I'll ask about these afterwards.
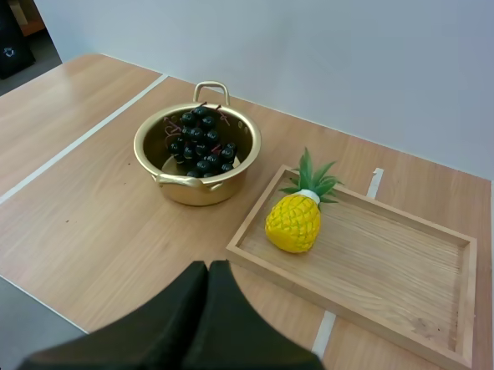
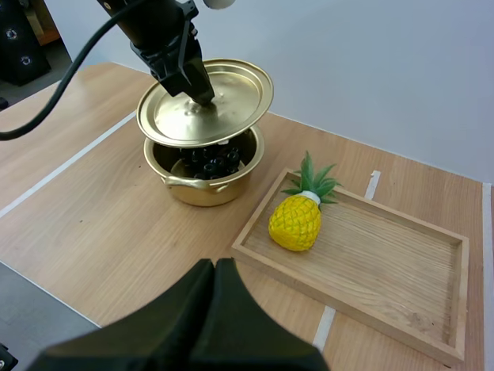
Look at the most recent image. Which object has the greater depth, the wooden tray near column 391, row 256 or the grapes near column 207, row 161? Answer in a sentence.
The grapes is deeper.
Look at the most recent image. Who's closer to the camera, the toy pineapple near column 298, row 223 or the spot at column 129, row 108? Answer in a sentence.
I'd say the toy pineapple near column 298, row 223.
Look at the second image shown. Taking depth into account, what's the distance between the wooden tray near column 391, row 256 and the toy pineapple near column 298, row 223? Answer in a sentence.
The distance is about 138 mm.
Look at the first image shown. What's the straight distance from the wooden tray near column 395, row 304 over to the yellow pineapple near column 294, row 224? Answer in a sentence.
My estimate is 140 mm.
